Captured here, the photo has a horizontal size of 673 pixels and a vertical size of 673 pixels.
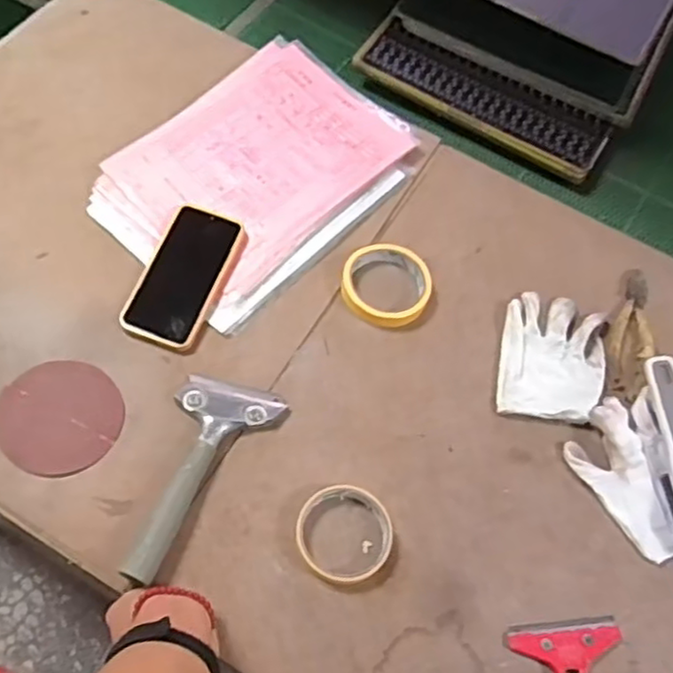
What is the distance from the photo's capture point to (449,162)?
85.0cm

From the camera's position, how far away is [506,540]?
2.090 ft

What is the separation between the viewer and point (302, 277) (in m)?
0.75

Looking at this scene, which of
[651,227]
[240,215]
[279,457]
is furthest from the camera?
[651,227]

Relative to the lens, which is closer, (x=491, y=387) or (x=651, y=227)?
(x=491, y=387)

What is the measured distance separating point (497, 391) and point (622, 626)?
9.61 inches

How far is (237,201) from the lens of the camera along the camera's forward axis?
781mm

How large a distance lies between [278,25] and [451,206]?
1.363 feet

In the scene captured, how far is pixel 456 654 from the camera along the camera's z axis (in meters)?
0.58

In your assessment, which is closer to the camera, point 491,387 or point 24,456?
point 24,456

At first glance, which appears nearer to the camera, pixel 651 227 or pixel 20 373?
pixel 20 373

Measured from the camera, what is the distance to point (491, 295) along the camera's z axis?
76.0 cm

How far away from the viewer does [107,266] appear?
0.72 metres

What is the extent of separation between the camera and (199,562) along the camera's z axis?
23.37 inches

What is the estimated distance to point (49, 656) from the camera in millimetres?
1207

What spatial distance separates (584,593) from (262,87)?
2.215ft

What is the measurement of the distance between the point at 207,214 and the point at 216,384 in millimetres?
204

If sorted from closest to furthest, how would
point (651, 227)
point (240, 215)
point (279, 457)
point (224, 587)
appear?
point (224, 587) < point (279, 457) < point (240, 215) < point (651, 227)

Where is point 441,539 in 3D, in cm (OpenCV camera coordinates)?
(9.8, 19.2, 62.6)

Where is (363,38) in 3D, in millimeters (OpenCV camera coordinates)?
(35, -410, 999)

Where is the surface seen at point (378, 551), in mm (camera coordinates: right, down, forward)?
(38, 199, 609)

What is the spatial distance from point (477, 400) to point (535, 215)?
258 millimetres

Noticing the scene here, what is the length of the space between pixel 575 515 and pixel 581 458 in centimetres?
5.6
